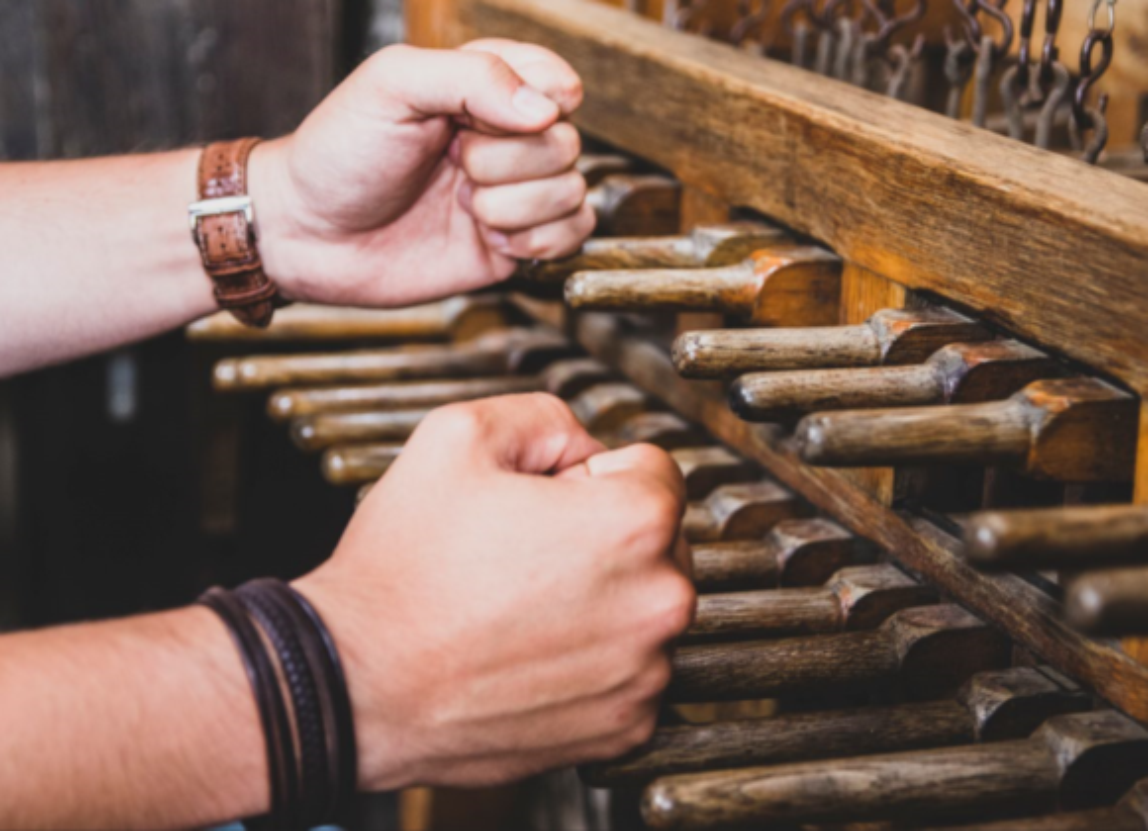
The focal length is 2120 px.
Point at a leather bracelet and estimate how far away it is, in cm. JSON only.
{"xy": [230, 234], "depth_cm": 72.2}
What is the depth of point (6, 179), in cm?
74.0
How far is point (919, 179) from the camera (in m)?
0.567
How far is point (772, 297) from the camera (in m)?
0.612
